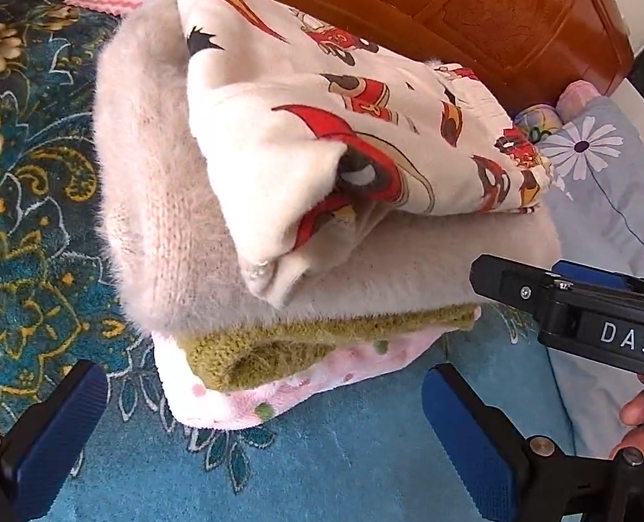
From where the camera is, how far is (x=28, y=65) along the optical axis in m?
0.227

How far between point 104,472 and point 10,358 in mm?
82

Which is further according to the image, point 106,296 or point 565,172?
point 565,172

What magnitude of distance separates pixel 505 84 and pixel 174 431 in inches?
39.07

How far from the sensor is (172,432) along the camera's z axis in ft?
0.631

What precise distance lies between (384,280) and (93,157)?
23.1cm

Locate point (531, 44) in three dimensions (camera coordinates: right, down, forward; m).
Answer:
(0.522, -0.495, 0.695)

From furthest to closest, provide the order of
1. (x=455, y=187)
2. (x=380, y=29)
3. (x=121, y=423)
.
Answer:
(x=380, y=29) > (x=121, y=423) > (x=455, y=187)

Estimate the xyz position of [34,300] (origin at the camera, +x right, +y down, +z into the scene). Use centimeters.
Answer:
(-16.3, 2.5, 17.2)

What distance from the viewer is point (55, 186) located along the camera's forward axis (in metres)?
0.210

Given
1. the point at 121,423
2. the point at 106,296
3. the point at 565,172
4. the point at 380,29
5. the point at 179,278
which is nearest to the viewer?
the point at 179,278

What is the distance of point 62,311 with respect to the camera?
0.182 metres

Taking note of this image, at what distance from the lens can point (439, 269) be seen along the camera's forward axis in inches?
6.23

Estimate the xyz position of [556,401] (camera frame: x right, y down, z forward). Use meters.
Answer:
(0.367, 0.210, 0.473)

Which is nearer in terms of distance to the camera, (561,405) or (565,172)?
(561,405)

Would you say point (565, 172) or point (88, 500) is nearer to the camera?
point (88, 500)

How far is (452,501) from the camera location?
0.934 feet

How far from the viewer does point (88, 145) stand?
239mm

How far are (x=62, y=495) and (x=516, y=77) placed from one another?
1081mm

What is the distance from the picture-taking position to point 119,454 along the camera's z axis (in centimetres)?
16.6

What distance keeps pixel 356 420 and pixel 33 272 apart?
0.812 ft

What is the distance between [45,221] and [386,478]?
0.308m

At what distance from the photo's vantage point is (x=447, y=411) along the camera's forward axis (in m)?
0.096
